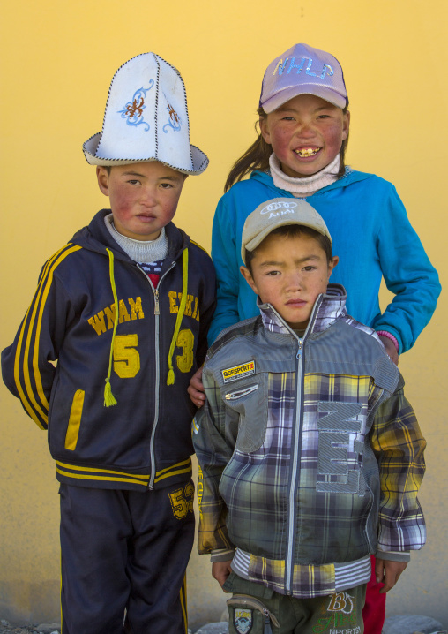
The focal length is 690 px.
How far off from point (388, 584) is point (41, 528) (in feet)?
5.27

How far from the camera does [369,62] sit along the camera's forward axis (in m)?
2.64

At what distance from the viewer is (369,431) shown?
1700 millimetres

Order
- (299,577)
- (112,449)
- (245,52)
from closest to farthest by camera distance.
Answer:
1. (299,577)
2. (112,449)
3. (245,52)

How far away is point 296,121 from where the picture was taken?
6.35ft

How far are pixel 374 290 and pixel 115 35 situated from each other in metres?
1.56

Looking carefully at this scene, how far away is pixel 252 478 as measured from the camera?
1630 mm

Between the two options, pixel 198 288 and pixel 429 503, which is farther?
pixel 429 503

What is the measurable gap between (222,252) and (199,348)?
0.31 metres

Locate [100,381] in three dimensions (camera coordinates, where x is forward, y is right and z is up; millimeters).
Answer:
(1888, -341, -176)

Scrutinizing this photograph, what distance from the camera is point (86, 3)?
8.97 ft

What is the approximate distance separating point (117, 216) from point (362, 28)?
134 cm

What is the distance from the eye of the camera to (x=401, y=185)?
106 inches

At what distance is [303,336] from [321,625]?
0.69 metres

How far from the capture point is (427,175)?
2.66 m

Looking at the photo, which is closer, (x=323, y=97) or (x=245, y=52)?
(x=323, y=97)

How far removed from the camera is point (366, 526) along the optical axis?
5.42 ft

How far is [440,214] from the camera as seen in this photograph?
266 centimetres

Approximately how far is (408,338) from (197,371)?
58cm

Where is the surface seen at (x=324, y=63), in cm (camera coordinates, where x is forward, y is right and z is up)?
(195, 29, 72)

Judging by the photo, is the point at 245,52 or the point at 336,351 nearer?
the point at 336,351

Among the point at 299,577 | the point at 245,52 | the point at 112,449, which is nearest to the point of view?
the point at 299,577

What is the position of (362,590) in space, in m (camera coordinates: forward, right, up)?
(1.69, 0.34, -0.67)
